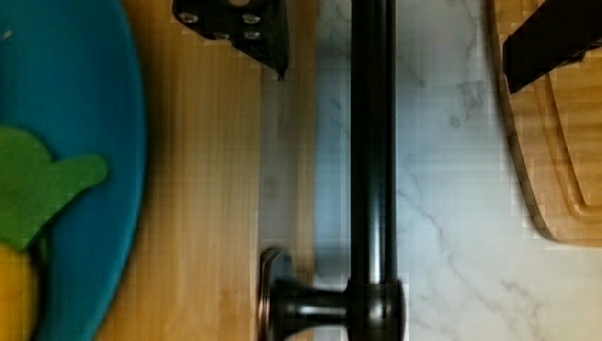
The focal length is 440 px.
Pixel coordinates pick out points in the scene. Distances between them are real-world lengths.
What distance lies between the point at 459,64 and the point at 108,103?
21.3 centimetres

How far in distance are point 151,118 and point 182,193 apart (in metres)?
0.033

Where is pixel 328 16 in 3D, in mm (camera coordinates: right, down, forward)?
(15, -104, 305)

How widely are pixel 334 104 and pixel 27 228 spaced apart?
0.642ft

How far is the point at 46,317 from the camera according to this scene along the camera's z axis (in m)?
0.167

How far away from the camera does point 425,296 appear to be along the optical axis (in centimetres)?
27.6

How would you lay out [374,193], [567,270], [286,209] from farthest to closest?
1. [567,270]
2. [286,209]
3. [374,193]

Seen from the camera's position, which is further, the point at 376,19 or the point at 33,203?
the point at 376,19

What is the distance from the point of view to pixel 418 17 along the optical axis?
292mm

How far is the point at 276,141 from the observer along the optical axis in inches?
8.62

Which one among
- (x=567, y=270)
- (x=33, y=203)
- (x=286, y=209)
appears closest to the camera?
(x=33, y=203)

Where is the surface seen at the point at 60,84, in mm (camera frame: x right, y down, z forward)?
(-101, -33, 180)

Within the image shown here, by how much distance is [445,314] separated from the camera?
27.2 centimetres

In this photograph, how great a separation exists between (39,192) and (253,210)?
0.080 meters

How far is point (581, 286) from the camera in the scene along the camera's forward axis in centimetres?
26.0

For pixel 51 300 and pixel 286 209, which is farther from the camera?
pixel 286 209

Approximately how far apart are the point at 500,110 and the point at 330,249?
0.460ft

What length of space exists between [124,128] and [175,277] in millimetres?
59

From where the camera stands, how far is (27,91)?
0.182 m

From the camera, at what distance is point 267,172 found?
20.4 cm

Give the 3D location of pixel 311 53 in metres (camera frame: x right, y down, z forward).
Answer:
(0.003, -0.076, 0.295)

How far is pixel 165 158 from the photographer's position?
0.567 feet

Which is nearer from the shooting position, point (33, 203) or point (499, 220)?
point (33, 203)
